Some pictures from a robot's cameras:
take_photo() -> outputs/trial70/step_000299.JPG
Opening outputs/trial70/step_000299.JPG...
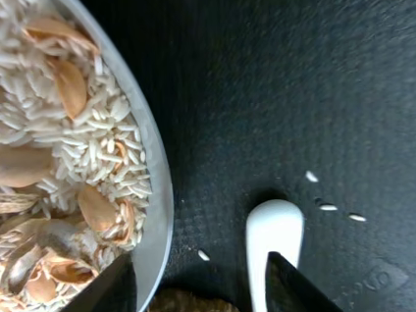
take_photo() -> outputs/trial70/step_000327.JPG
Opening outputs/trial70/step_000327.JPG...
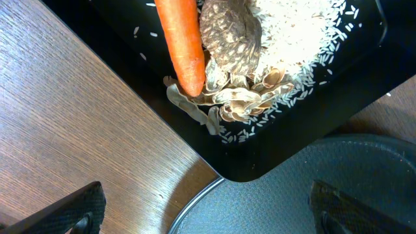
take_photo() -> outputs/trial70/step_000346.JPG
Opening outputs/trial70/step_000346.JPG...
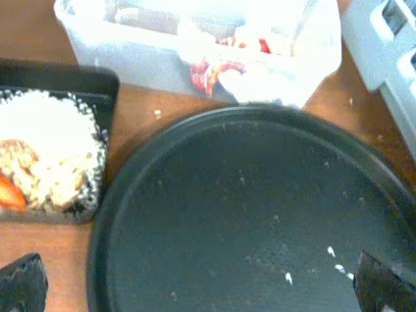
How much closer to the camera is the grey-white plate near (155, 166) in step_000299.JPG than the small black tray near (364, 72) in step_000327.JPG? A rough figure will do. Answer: 6 centimetres.
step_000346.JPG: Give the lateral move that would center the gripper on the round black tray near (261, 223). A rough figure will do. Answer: Right: 6 centimetres.
